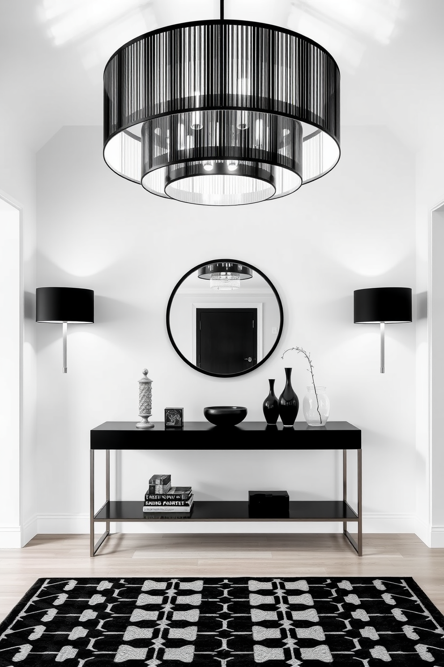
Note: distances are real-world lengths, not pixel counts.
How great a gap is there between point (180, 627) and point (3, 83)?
3.21 meters

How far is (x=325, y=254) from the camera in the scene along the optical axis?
3873mm

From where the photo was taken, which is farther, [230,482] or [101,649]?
[230,482]

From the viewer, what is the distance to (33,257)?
386 cm

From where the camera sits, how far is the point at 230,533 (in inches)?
150

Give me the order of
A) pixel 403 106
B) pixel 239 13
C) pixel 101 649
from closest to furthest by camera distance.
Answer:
pixel 101 649 < pixel 239 13 < pixel 403 106

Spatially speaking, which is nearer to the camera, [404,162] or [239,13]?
[239,13]

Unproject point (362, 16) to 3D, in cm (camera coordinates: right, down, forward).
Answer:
(73, -165, 269)

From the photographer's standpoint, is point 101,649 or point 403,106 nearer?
point 101,649

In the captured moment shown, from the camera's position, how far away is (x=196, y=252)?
153 inches

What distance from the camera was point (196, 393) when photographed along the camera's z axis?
3.85m

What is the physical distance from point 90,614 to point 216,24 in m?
2.64

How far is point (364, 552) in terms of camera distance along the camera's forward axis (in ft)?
11.3

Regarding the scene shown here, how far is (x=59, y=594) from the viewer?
280 cm

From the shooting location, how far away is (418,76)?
3.13 metres

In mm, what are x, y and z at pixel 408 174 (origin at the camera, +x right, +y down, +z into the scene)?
(1408, -1196, 3879)

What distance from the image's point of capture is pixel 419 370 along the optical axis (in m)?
3.80

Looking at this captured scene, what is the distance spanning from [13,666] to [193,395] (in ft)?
6.73

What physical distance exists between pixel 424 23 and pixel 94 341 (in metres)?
2.88

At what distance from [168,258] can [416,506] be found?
8.58ft

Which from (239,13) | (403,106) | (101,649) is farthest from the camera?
(403,106)

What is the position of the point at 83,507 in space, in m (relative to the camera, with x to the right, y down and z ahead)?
(-1.04, 1.30, 3.84)

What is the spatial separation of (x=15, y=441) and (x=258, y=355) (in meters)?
1.84
